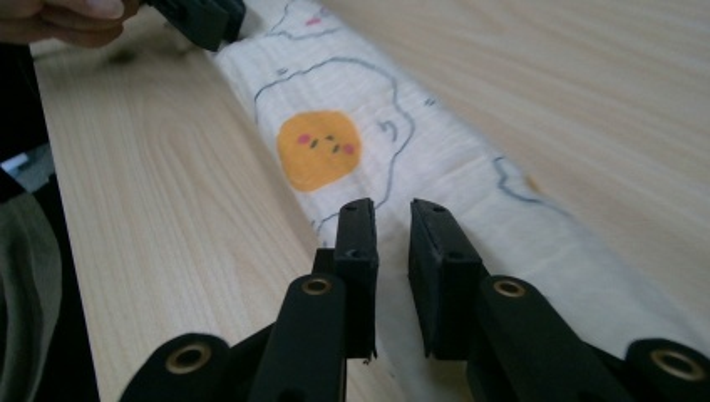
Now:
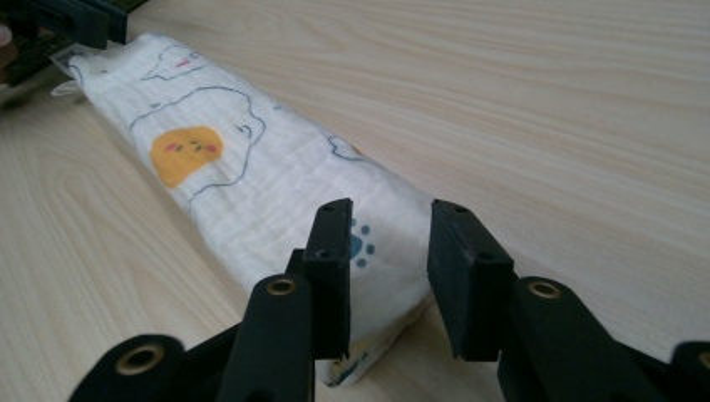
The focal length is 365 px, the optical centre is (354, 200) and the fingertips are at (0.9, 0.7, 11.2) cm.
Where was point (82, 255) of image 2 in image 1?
[182, 224]
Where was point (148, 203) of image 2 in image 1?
[255, 180]
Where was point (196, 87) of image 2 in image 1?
[330, 57]
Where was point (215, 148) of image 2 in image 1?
[352, 149]
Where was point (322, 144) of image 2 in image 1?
[486, 170]
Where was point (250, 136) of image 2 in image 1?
[394, 139]
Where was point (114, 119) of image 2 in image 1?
[232, 79]
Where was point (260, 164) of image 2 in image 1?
[406, 187]
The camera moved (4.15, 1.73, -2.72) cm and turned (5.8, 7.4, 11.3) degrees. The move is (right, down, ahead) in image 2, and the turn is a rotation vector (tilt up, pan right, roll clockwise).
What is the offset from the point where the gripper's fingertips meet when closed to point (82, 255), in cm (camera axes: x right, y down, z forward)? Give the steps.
Match in image 1: (182, 224)
Lens distortion: small
Without the rotation = (182, 224) rotated by (-5.8, -7.4, -11.3) degrees = (130, 306)
Parallax in y = 306 - 255 = 51 px
Pixels from centre = 306 - 200 = 106 px
Depth = (focal length * move down - pixels from centre * move ahead) / parallax = (365 * 1.73 - 106 * (-2.72)) / 51 = (631.45 - (-288.32)) / 51 = 919.77 / 51 = 18.0 cm
Right of the camera = (x - centre x) * depth / focal length = (82 - 354) * 18.0 / 365 = -13.4 cm
Down from the camera = (y - centre y) * depth / focal length = (255 - 200) * 18.0 / 365 = 2.7 cm
From the fingertips = (right, down, depth) - fingertips = (-13.4, 2.7, 18.0) - (0.9, 0.7, 11.2) = (-14.3, 2.0, 6.8) cm
Between the fingers? no
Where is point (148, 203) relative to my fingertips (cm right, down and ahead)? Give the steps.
Match in image 1: (255, 180)
Lens distortion: small
Without the rotation = (255, 180) rotated by (-5.8, -7.4, -11.3) degrees = (204, 242)
Parallax in x = 204 - 148 = 56 px
Pixels from centre = 204 - 354 = -150 px
Depth = (focal length * move right - pixels from centre * move ahead) / parallax = (365 * 4.15 - (-150) * (-2.72)) / 56 = (1514.75 - 408) / 56 = 1106.75 / 56 = 19.8 cm
Right of the camera ~ -11.3 cm
Down from the camera ~ 0.1 cm
From the fingertips = (right, down, depth) - fingertips = (-11.3, 0.1, 19.8) - (0.9, 0.7, 11.2) = (-12.2, -0.6, 8.6) cm
Between the fingers? no
